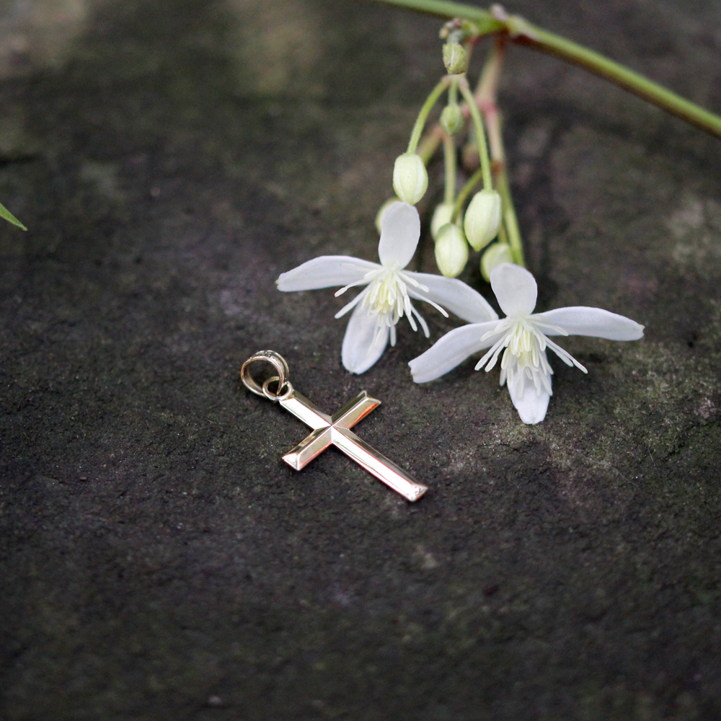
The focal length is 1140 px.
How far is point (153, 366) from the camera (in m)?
0.126
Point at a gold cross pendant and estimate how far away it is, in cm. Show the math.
Location: (329, 427)
Edge pixels: (243, 363), (420, 496)
Size in the image = √((420 − 243)² + (496 − 363)²) = 221 px
Physical size ≈ 2.3 cm
Depth = focal length × physical size / size in the image = 1140 × 2.3 / 221 = 11.9 cm
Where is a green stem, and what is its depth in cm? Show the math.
Location: (479, 134)
Edge pixels: (464, 78), (492, 189)
Size in the image = √((492 − 464)² + (189 − 78)²) = 114 px
Physical size ≈ 1.2 cm
Depth = focal length × physical size / size in the image = 1140 × 1.2 / 114 = 12.0 cm
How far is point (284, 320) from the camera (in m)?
0.131
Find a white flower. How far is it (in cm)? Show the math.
Location: (520, 341)
Edge pixels: (410, 365), (635, 321)
Size in the image = √((635 − 410)² + (365 − 321)²) = 229 px
Physical size ≈ 2.4 cm
Depth = focal length × physical size / size in the image = 1140 × 2.4 / 229 = 11.9 cm
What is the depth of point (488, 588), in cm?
11.0
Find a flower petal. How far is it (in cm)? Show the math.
Location: (590, 323)
Edge pixels: (533, 317), (642, 330)
Size in the image = √((642 − 533)² + (330 − 317)²) = 110 px
Physical size ≈ 1.1 cm
Depth = focal length × physical size / size in the image = 1140 × 1.1 / 110 = 11.4 cm
